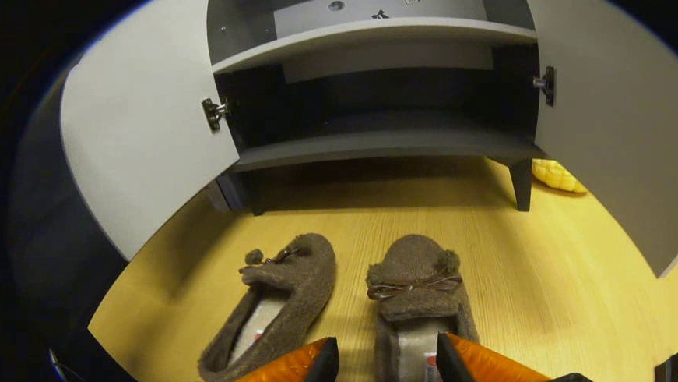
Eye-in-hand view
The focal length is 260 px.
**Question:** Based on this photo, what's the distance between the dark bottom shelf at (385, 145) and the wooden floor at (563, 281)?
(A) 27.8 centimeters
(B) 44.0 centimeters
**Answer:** (A)

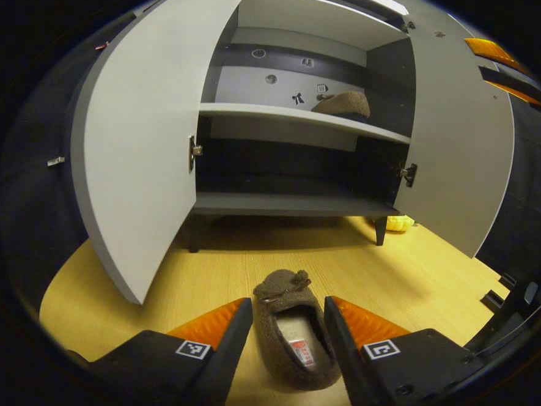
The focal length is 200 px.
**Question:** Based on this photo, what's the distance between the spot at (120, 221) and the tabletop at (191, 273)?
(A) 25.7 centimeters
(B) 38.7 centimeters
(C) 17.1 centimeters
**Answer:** (A)

